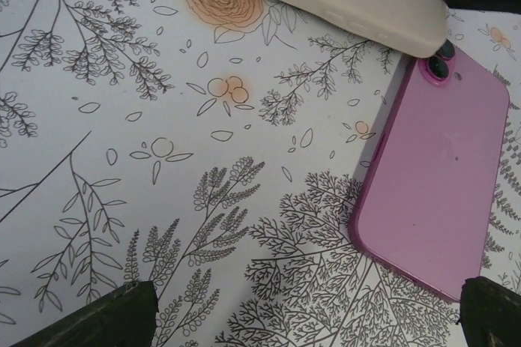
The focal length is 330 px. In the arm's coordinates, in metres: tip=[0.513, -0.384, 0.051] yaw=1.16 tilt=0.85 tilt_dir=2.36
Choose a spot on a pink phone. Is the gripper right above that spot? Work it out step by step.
Pink phone: pixel (419, 224)
Going straight down, the gripper lands at: (273, 296)
Error right in the picture: about 0.069 m
Error up in the picture: about 0.031 m
Picture right, in the arm's axes = (cos(yaw), sin(yaw)) = (cos(1.16), sin(1.16)) = (0.399, 0.917)
Picture up, in the arm's axes = (-sin(yaw), cos(yaw)) = (-0.917, 0.399)
Move = error right * picture right + error up * picture up = 0.069 * (0.399, 0.917) + 0.031 * (-0.917, 0.399) = (-0.001, 0.076) m
Target = tip + move = (0.513, -0.384) + (-0.001, 0.076) = (0.512, -0.308) m
Length of the move = sqrt((-0.001)^2 + 0.076^2) = 0.076 m
Lined up (within 0.02 m)? 0.076 >= 0.02, so no
